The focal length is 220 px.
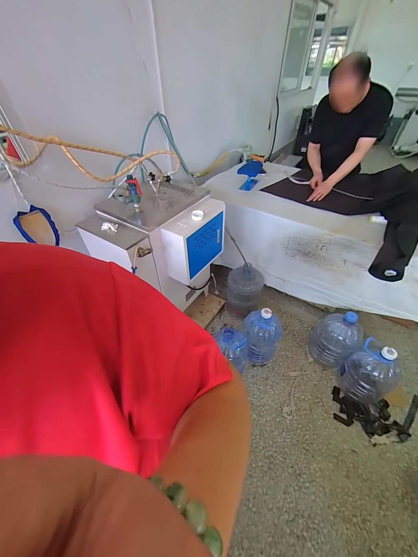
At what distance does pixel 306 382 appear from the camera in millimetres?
1464

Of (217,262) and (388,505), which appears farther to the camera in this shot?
(217,262)

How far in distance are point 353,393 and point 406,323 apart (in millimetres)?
888

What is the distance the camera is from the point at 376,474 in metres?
1.115

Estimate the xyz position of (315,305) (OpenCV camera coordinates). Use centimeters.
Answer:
(89.3, 22.9, 186.3)

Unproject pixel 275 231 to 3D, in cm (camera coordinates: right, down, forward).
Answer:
(41.9, -29.5, 139.7)

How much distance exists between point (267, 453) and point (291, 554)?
0.342 m

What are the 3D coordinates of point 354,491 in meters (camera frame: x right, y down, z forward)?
(0.706, 1.033, 1.071)

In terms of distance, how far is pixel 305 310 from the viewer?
1.881 meters

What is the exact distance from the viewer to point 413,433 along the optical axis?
4.077 ft

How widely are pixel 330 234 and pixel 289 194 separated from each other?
63.8cm

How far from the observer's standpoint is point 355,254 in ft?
4.029

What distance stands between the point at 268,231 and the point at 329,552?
1.551 meters

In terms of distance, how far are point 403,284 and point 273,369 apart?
2.975 feet

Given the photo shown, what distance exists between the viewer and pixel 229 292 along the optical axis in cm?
165.9

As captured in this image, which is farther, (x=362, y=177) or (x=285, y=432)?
(x=362, y=177)

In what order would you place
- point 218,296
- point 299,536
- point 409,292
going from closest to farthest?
point 299,536 < point 409,292 < point 218,296

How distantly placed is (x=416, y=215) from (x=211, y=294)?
1.421 metres

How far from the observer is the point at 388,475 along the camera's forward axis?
1.111m

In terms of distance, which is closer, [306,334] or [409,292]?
[409,292]

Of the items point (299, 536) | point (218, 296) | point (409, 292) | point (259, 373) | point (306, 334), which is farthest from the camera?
point (218, 296)

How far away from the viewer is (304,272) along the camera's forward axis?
1481mm

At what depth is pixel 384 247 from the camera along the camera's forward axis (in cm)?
102.1
